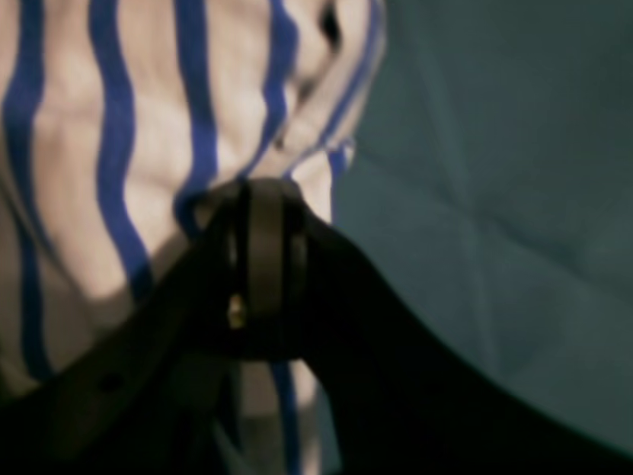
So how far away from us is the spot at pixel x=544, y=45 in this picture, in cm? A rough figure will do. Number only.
13

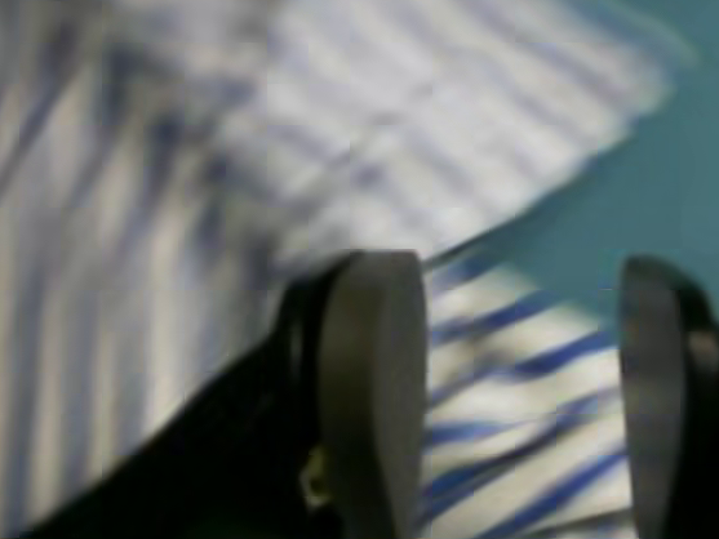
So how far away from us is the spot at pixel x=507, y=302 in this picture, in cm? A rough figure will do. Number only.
21

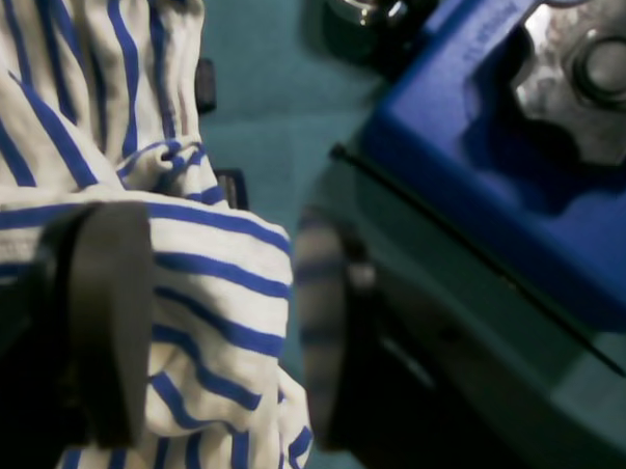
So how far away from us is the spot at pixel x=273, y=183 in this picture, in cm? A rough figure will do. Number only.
24

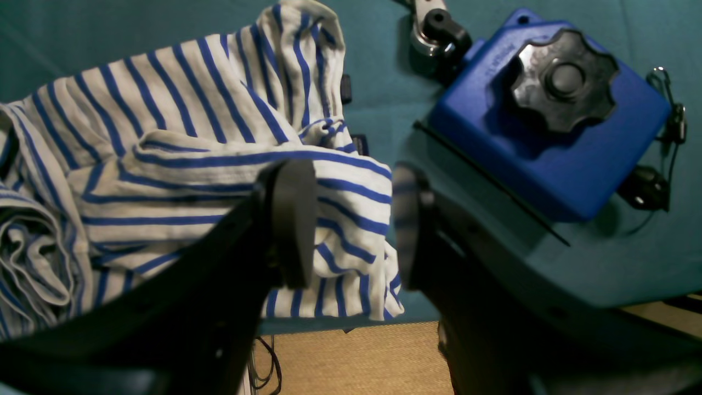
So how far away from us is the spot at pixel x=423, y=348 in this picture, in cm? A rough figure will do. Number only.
99

